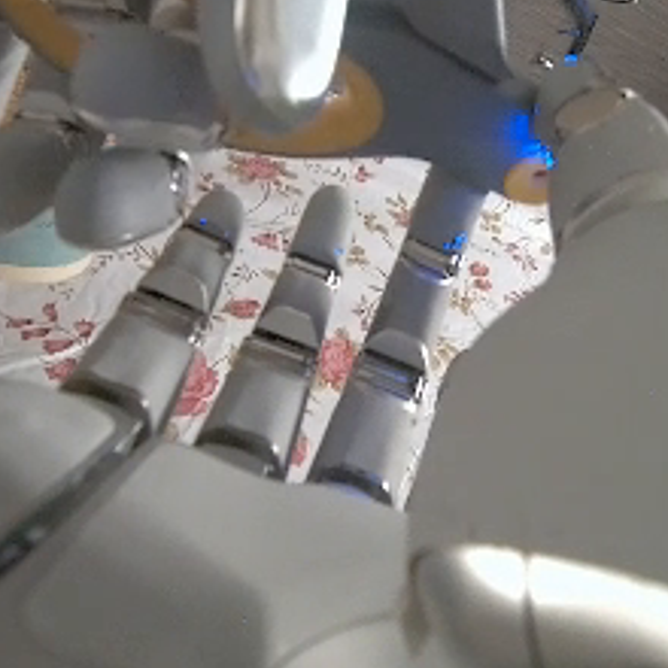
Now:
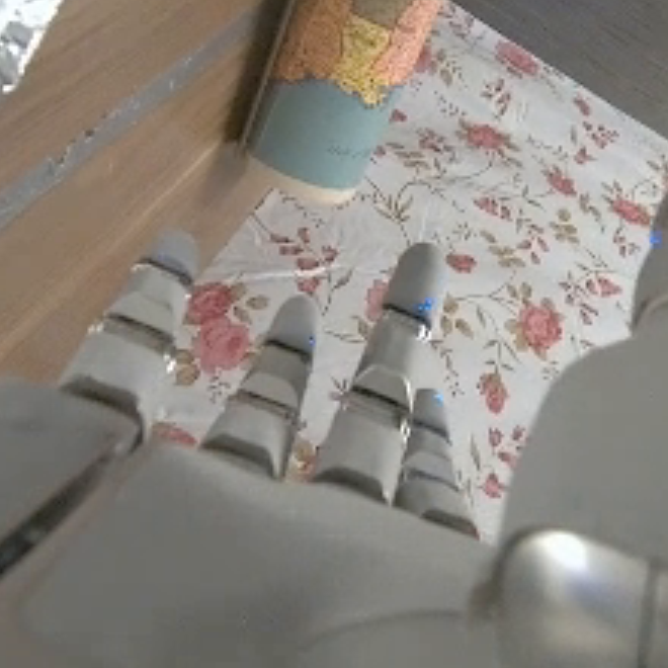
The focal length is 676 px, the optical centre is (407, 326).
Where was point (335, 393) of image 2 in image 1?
hidden
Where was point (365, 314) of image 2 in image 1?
hidden
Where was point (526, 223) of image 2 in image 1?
hidden
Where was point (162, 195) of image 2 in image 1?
out of view
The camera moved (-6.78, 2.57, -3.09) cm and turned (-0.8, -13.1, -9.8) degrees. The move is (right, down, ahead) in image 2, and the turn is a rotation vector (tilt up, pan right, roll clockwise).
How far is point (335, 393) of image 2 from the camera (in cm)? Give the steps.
Same point in image 1: hidden, so can't triangulate
Depth by eye ≈ 65.7 cm
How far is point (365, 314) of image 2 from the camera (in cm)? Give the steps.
Same point in image 1: hidden, so can't triangulate
Depth by eye ≈ 72.9 cm
